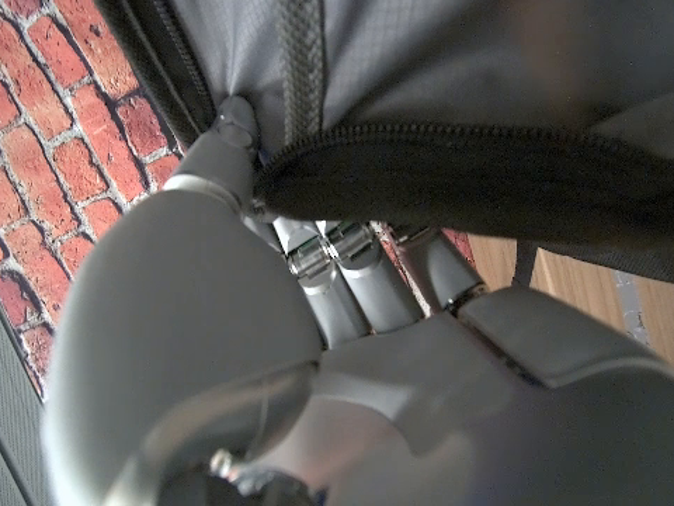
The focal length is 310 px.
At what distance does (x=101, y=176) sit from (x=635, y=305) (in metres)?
0.72

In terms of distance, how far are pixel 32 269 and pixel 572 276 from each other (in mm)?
796

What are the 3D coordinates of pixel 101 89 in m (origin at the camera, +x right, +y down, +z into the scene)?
(-0.385, -0.245, 0.487)

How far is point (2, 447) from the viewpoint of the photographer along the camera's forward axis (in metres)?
0.97

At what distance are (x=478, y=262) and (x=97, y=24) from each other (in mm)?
710

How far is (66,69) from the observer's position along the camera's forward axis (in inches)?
18.67

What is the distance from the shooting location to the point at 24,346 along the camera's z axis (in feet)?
1.66

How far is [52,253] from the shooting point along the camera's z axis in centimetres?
50.2

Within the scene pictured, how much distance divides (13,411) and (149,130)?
1.24 m

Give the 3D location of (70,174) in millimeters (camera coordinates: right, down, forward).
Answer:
(-451, -121, 497)

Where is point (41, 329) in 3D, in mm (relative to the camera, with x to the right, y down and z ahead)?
(-522, 124, 507)

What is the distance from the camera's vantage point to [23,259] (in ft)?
1.62

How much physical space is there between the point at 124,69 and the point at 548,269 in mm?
671

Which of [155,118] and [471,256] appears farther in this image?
[471,256]

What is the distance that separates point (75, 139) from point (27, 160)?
8.7 centimetres

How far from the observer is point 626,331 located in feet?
1.08

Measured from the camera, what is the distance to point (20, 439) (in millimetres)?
1031

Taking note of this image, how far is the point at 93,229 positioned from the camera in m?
0.51

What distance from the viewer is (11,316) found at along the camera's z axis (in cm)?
49.7
